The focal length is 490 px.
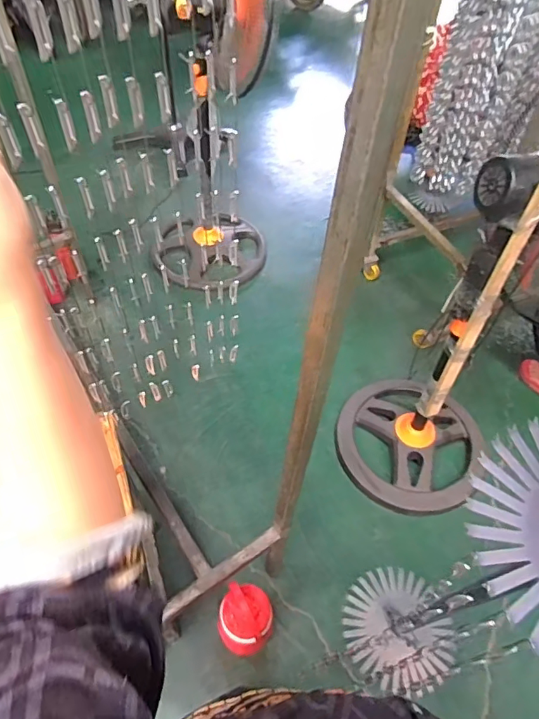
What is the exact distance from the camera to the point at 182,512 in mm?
1479

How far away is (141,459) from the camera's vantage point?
3.839 feet

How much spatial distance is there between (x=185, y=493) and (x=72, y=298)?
1.202 m

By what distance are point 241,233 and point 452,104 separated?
38.43 inches

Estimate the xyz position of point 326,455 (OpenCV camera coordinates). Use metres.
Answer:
(0.184, 0.313, 1.603)

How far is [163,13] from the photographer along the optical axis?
33.9 cm

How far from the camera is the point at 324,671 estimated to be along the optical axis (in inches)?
48.12

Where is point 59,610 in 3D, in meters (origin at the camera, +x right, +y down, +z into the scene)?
(-0.119, 0.142, 0.280)

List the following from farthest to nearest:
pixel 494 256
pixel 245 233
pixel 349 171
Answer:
1. pixel 245 233
2. pixel 494 256
3. pixel 349 171

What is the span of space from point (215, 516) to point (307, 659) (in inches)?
18.14

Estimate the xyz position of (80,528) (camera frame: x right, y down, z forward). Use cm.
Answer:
(-10.8, 9.7, 28.4)

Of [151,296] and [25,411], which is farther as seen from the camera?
[151,296]

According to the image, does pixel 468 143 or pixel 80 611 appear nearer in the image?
pixel 80 611

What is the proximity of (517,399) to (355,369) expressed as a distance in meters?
0.588

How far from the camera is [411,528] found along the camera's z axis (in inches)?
58.44

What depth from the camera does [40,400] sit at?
254 millimetres

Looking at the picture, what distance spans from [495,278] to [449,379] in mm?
357

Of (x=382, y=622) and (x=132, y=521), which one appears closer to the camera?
(x=132, y=521)

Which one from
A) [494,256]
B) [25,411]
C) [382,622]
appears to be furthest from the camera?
[494,256]

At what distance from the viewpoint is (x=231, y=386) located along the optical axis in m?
1.715

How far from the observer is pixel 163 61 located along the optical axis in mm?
360

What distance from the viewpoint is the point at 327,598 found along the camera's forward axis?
1390mm

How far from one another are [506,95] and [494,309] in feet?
3.218
